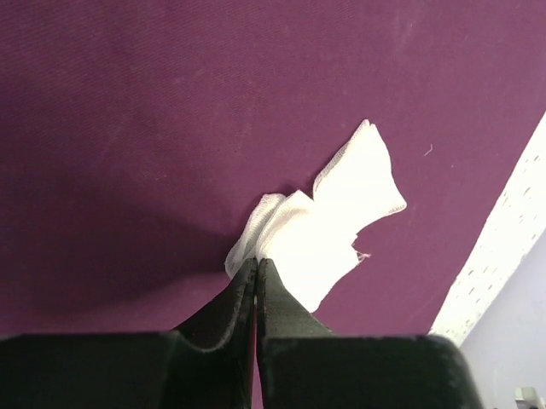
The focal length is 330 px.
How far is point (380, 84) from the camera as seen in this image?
151 millimetres

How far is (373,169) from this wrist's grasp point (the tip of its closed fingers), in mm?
76

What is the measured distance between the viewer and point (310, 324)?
7.9 centimetres

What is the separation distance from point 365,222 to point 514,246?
53.6cm

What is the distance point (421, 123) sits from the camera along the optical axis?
18.8cm

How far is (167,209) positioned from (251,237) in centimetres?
4.1

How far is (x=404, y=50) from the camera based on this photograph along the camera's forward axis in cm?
14.9

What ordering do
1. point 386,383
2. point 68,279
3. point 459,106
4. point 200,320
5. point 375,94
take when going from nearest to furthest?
point 386,383 → point 200,320 → point 68,279 → point 375,94 → point 459,106

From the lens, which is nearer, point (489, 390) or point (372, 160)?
point (372, 160)

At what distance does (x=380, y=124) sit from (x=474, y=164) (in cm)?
15.1

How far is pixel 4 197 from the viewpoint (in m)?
0.08

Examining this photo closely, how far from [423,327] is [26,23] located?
1.581 ft

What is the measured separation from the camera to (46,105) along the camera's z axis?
8.1cm

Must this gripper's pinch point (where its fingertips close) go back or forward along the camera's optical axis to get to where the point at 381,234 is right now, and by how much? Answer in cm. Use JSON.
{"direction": "forward", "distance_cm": 8.0}

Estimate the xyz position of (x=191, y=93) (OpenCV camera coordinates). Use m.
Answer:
(-0.027, -0.035, 0.102)

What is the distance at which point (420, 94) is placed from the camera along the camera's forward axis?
0.17m

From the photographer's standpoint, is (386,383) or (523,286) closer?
(386,383)

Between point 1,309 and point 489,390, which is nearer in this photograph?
point 1,309

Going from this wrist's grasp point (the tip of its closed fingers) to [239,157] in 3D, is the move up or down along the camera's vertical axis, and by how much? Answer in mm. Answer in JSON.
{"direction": "up", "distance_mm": 43}

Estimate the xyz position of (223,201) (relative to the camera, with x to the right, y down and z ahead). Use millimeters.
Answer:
(-21, -2, 129)

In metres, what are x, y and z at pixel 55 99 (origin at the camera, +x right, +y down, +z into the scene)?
(-0.055, -0.027, 0.081)

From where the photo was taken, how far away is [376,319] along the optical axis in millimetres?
305

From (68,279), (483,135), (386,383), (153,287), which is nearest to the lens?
(386,383)

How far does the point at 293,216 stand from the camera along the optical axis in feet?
0.49

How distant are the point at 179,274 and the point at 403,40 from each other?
13.9 cm

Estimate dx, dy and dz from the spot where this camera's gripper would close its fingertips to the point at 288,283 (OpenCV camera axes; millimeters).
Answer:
(13, 14, 20)

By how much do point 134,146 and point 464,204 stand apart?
11.56 inches
